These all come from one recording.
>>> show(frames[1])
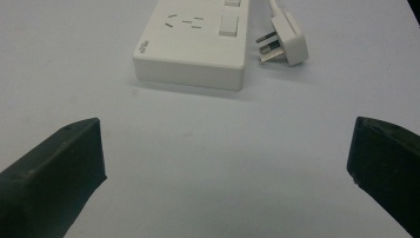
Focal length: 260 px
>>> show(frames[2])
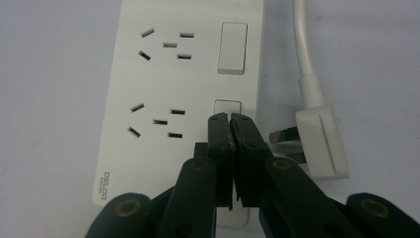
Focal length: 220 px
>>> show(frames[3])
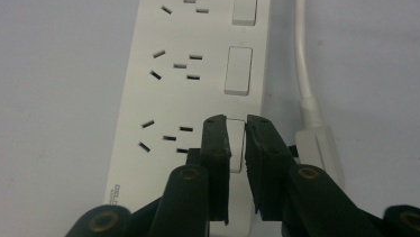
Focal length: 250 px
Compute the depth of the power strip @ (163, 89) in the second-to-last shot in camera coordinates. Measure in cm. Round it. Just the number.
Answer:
12
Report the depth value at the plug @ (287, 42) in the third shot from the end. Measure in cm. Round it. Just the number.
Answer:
20
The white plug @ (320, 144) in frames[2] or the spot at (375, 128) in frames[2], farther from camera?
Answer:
spot at (375, 128) in frames[2]
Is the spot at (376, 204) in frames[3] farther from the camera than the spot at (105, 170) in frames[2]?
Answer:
yes
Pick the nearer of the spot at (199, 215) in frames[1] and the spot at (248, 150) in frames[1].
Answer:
spot at (199, 215) in frames[1]
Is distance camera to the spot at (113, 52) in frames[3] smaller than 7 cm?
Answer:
no
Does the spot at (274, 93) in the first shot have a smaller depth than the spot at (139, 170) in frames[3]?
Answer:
no
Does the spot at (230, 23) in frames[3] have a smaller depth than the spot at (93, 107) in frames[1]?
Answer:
yes
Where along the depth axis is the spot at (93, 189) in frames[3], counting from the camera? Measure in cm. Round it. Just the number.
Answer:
17
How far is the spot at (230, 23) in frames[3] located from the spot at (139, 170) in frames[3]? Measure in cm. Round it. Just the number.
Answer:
10
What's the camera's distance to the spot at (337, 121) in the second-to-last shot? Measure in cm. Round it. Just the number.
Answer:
13
